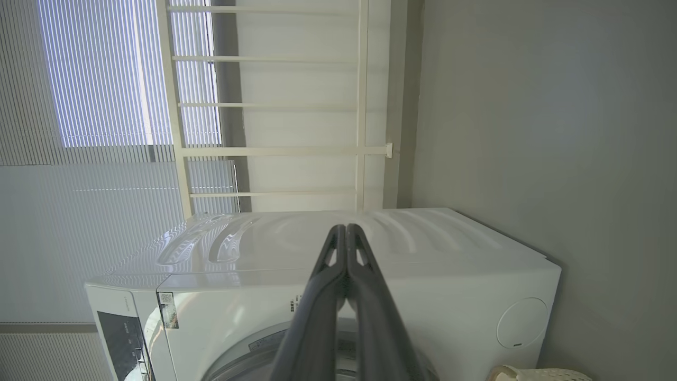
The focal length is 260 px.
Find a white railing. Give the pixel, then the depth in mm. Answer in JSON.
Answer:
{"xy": [275, 151], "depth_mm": 1134}

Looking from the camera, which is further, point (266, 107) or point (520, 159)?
point (266, 107)

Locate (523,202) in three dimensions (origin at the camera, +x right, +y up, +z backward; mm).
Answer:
(409, -30, -568)

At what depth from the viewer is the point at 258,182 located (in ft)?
3.91

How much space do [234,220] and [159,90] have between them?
80.3 centimetres

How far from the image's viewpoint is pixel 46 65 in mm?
1034

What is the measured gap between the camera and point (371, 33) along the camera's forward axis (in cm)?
113.9

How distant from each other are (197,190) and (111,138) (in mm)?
434

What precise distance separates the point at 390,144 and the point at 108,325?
1042 millimetres

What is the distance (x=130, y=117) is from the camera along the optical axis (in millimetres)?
1109

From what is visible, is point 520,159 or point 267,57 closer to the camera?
point 520,159

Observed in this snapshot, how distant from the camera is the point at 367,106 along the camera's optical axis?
1200 mm

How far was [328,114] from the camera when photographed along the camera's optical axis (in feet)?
3.78

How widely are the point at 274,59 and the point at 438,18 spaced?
63.5 cm

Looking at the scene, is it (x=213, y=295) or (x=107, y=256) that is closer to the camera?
(x=213, y=295)

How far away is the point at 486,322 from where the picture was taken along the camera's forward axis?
422mm

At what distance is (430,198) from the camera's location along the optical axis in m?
1.04

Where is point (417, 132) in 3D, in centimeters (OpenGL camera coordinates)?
(34.3, 24.0, -111.6)

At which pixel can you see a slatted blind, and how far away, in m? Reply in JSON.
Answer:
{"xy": [105, 79], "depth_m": 1.067}
